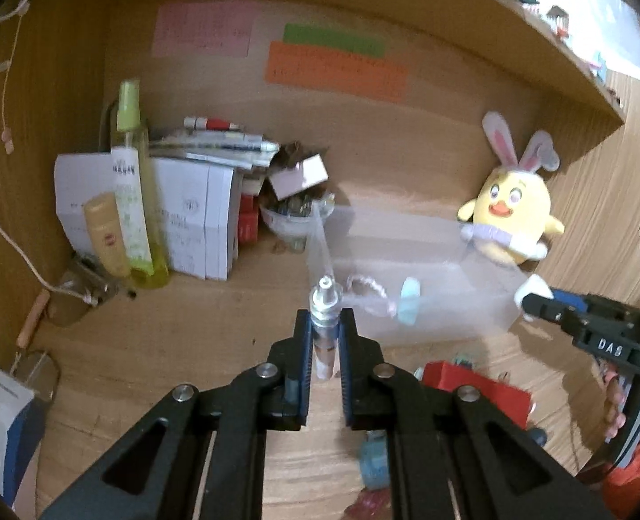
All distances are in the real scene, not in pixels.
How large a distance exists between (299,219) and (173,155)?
171 mm

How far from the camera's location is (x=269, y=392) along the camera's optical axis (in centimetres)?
7.3

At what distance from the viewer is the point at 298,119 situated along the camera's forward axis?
359 mm

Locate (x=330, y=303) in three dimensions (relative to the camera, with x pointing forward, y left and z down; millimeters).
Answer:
(106, -4, 17)

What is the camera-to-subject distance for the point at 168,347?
8.55 inches

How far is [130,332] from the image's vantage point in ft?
0.712

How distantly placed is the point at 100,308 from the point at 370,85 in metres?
0.459

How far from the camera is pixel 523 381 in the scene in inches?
9.02

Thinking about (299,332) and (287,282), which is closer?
(299,332)

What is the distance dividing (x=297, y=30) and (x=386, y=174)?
10.75 inches

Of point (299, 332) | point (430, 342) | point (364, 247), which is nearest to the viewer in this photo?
point (299, 332)

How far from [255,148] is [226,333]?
0.641ft

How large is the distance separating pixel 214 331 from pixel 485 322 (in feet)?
0.943

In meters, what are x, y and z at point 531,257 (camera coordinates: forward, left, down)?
(0.346, -0.341, -0.001)

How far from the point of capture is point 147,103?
11.51 inches

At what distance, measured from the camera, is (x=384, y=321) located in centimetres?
22.8

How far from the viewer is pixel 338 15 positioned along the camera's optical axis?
26.7 centimetres

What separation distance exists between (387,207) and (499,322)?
0.280 metres

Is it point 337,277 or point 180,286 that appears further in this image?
point 337,277

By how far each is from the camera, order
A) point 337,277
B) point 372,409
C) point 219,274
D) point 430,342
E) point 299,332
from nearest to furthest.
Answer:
point 372,409 < point 299,332 < point 430,342 < point 219,274 < point 337,277

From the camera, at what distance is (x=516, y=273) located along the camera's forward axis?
283mm

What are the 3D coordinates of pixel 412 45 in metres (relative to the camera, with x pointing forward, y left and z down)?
(0.303, -0.139, -0.324)

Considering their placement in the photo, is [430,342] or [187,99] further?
[187,99]
